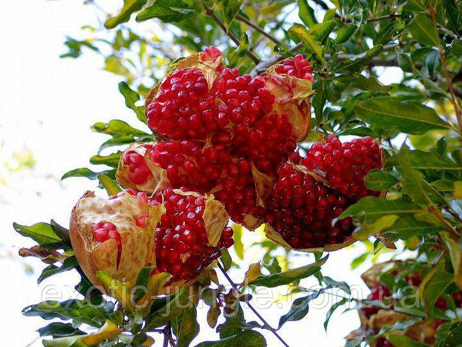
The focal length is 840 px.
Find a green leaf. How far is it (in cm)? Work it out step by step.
Location: (399, 115)
Edges: (355, 106), (449, 125)
Size in pixels = √((449 - 355)² + (125 - 106)²) = 96 px
Actual size ≈ 6.2 cm
Depth = focal length × actual size / size in pixels = 840 × 6.2 / 96 = 54.2 cm
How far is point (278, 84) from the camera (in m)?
0.628
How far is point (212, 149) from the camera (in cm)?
61.6
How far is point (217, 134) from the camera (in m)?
0.621
